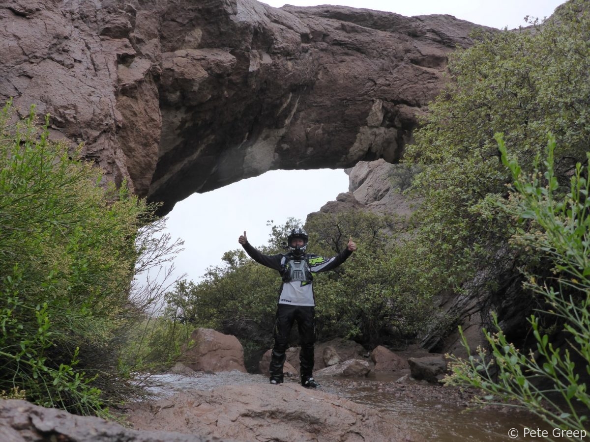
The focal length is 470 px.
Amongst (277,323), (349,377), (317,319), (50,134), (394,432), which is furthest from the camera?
(317,319)

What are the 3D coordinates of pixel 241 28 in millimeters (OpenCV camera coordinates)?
(-1407, -5030, 12211)

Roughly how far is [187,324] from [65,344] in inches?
64.0

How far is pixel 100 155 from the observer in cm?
844

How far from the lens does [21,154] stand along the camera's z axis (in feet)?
13.7

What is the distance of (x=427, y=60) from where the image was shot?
15609 millimetres

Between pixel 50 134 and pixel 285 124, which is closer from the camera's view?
pixel 50 134

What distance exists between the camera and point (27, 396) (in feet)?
10.6

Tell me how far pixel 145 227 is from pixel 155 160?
5.37 m

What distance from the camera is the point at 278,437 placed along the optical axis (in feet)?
13.2

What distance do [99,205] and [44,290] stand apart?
1994mm

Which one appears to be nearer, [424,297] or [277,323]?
[277,323]

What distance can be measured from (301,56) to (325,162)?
3800 millimetres

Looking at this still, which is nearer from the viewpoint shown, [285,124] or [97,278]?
[97,278]

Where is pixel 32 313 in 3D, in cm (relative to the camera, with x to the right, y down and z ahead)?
(-189, 67, 336)

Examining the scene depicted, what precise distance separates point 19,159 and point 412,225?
6849 millimetres

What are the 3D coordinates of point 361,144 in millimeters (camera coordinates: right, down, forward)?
(2242, -2573, 15727)

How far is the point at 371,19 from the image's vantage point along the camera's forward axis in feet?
52.3

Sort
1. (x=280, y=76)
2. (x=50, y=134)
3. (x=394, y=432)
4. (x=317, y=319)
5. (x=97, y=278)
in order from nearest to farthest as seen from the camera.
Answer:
(x=97, y=278), (x=394, y=432), (x=50, y=134), (x=280, y=76), (x=317, y=319)

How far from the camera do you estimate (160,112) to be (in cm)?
1133

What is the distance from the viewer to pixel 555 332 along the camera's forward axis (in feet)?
24.7

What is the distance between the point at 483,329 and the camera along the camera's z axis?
274cm

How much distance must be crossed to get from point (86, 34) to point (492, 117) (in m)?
8.28
